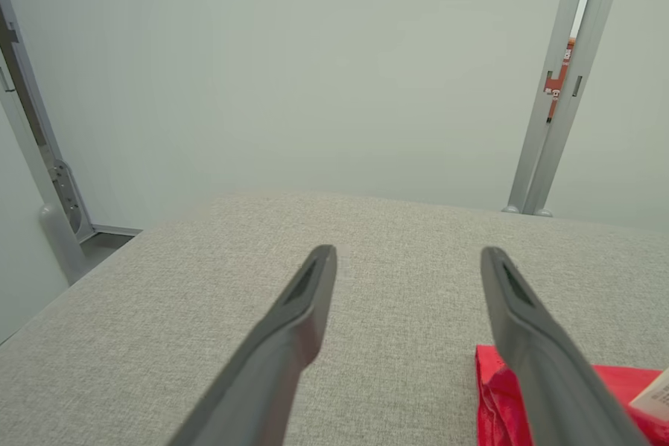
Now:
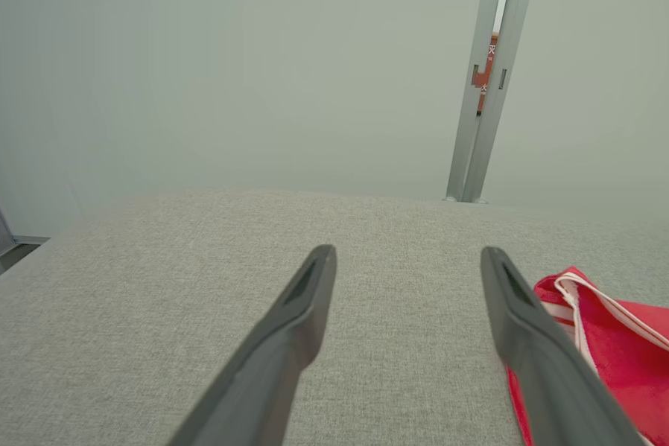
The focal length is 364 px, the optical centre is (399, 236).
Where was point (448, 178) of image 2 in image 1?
[511, 187]
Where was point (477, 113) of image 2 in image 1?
[548, 120]
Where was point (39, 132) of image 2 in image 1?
[120, 130]
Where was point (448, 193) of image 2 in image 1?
[509, 203]
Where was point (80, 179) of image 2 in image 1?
[155, 175]
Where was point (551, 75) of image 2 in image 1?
[631, 82]
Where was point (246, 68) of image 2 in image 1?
[316, 73]
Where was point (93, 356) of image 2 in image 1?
[189, 360]
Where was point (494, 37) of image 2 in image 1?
[570, 42]
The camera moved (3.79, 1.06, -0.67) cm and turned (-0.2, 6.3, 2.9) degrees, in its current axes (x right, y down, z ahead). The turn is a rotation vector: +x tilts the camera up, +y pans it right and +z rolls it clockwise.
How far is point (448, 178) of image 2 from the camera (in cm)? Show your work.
In image 1: (511, 187)
Lens distortion: small
Without the rotation = (511, 187) rotated by (0.2, -6.3, -2.9) degrees = (466, 183)
Shift in x = 466 - 448 = 18 px
Pixels from centre = 466 - 399 = 67 px
Depth = (focal length * move right - pixels from centre * move ahead) / shift = (364 * 3.79 - 67 * (-0.67)) / 18 = (1379.56 - (-44.89)) / 18 = 1424.45 / 18 = 79.1 cm
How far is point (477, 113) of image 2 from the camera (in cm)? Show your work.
In image 1: (548, 120)
Lens distortion: small
Without the rotation = (548, 120) rotated by (0.2, -6.3, -2.9) degrees = (497, 117)
Shift in x = 497 - 477 = 20 px
Pixels from centre = 497 - 399 = 98 px
Depth = (focal length * move right - pixels from centre * move ahead) / shift = (364 * 3.79 - 98 * (-0.67)) / 20 = (1379.56 - (-65.66)) / 20 = 1445.22 / 20 = 72.3 cm
